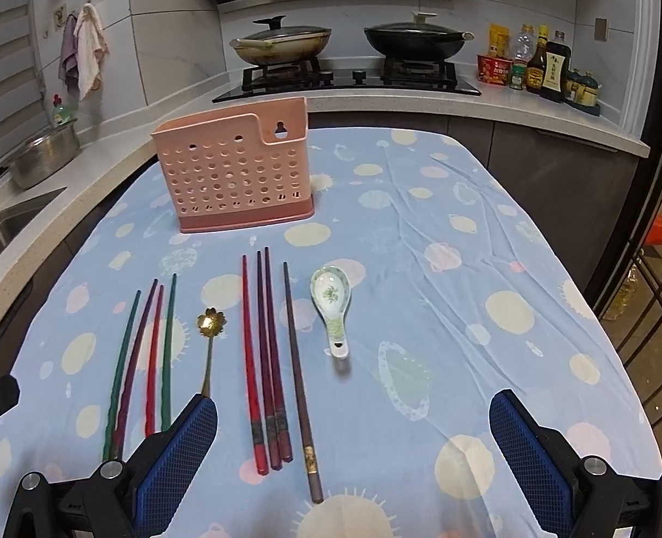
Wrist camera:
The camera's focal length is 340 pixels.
Question: is the pink perforated utensil holder near (239, 177) further away than 30 centimetres from cam
Answer: yes

Question: For this image, determine the depth of the blue patterned tablecloth near (462, 275). Answer in a sentence.
Answer: In camera coordinates, the blue patterned tablecloth near (462, 275) has a depth of 32.7 centimetres.

Question: What's the distance between the spot at pixel (521, 310) and the pink perforated utensil holder near (239, 177)? Reply in plain English.
Answer: Straight-line distance, the spot at pixel (521, 310) to the pink perforated utensil holder near (239, 177): 34.0 centimetres.

Question: Identify whichever of the white ceramic spoon near (333, 308) and the spot at pixel (506, 352) lies farther from the camera. Answer in a sentence.
Answer: Between the white ceramic spoon near (333, 308) and the spot at pixel (506, 352), the greater distance from the camera belongs to the white ceramic spoon near (333, 308).

Question: Depth-wise, the gold flower-headed spoon near (209, 335) or the spot at pixel (130, 175): which comes first? Answer in a sentence.
Answer: Comparing the gold flower-headed spoon near (209, 335) with the spot at pixel (130, 175), the nearer to the camera is the gold flower-headed spoon near (209, 335).

